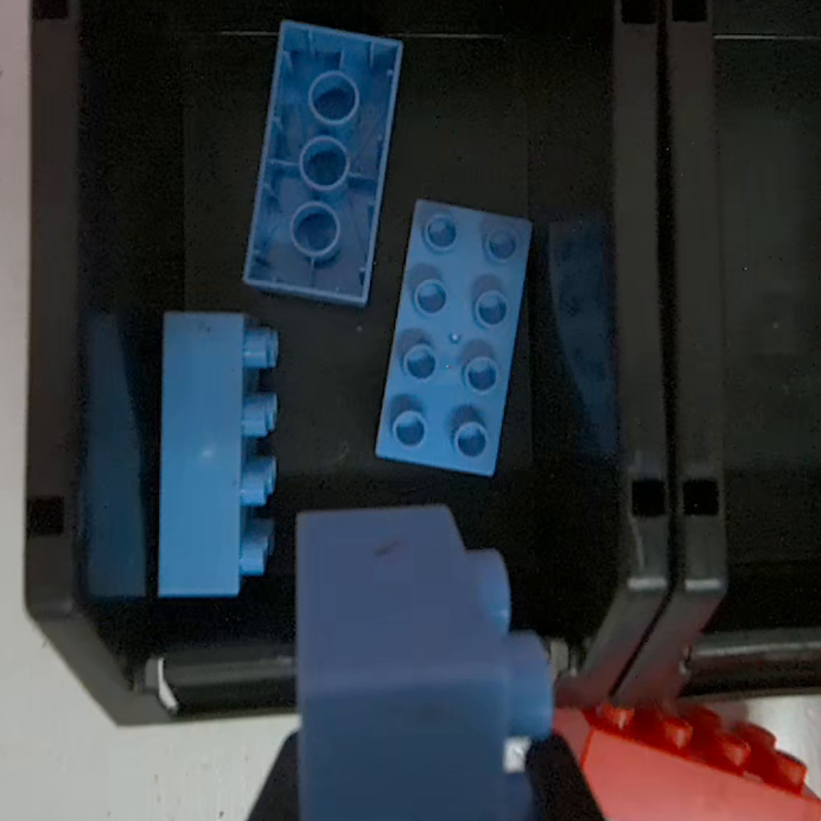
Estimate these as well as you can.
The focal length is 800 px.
From the viewpoint of someone facing the lens, which side is the blue plastic studded brick at (312, 235) on when compared to the studs-up blue brick at (454, 309), left or right?
Answer: right
In the camera view, does sliding the studs-up blue brick at (454, 309) away from the blue plastic studded brick at (312, 235) mean moving it left or right?
Answer: right
